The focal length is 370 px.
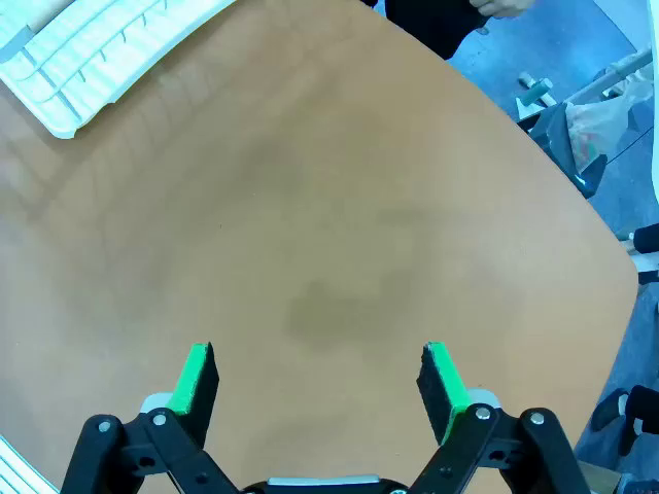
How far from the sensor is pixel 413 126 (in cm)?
33.6

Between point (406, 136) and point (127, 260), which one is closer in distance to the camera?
point (127, 260)

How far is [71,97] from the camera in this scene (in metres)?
0.268

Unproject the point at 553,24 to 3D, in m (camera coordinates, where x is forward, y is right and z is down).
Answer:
(1.587, 1.296, -1.336)

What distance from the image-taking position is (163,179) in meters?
0.292

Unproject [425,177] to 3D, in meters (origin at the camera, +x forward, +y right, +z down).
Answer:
(0.333, 0.089, -0.071)

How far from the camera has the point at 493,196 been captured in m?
0.346

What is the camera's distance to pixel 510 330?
0.336 metres

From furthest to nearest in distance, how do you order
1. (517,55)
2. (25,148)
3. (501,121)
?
(517,55) → (501,121) → (25,148)

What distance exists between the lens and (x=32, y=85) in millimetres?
258

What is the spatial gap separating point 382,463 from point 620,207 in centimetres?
190.4

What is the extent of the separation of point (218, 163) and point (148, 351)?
169mm

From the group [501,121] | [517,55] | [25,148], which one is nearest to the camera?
[25,148]

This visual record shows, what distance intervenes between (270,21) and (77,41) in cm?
21.0

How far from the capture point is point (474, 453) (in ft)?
0.257

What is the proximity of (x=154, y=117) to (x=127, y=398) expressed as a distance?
248mm

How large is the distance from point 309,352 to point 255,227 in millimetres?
112

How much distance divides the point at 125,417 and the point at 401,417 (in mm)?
244

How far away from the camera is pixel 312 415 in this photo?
0.296m

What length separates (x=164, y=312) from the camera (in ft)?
0.926

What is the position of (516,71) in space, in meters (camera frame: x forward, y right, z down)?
(1.458, 0.877, -0.861)

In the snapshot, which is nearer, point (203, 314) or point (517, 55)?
point (203, 314)

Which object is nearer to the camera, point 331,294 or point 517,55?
point 331,294
